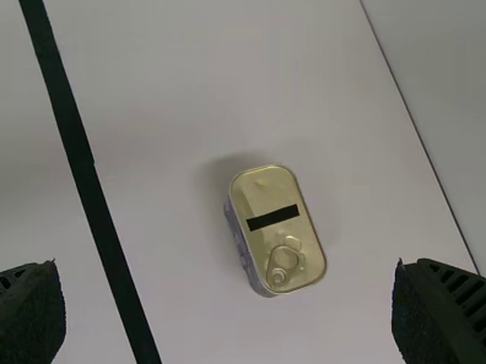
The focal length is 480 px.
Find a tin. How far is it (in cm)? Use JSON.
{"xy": [277, 243], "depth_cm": 37.1}
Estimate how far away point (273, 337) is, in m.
0.400
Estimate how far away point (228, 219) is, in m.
0.406
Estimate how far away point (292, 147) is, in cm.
44.2
